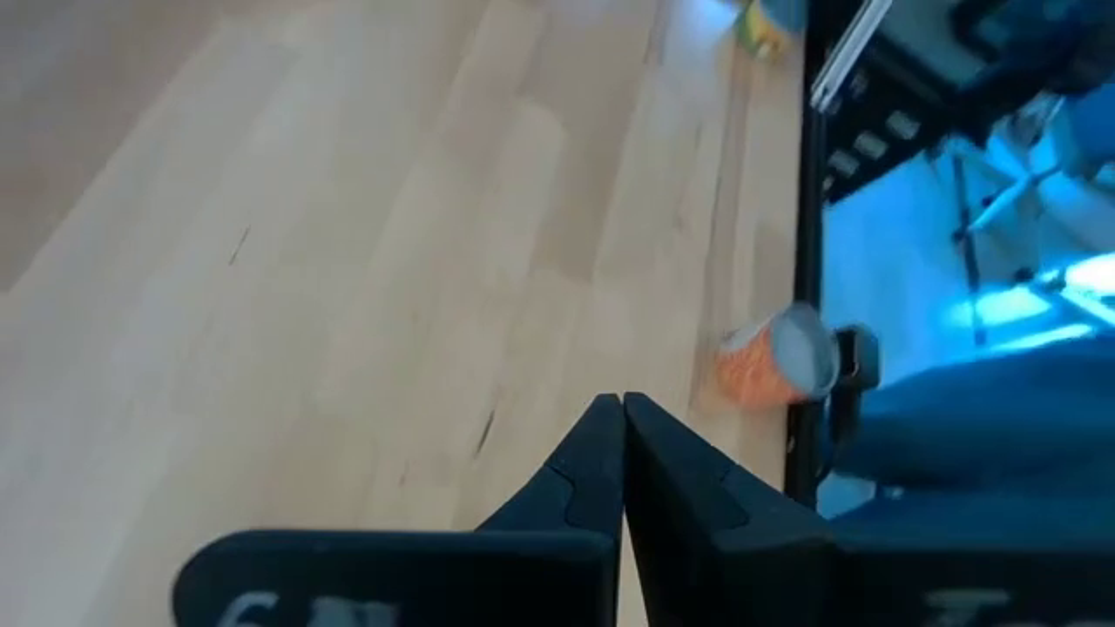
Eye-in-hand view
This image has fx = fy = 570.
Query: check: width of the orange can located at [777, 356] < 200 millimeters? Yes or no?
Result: yes
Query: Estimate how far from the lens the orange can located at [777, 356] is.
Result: around 385 millimeters
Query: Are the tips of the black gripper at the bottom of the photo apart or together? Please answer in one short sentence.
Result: The tips of the black gripper are together.
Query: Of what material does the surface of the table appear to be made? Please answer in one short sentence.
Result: The surface of the table appears to be made of wood.
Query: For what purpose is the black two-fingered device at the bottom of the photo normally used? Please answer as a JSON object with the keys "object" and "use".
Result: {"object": "gripper", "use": "grasping and holding objects"}
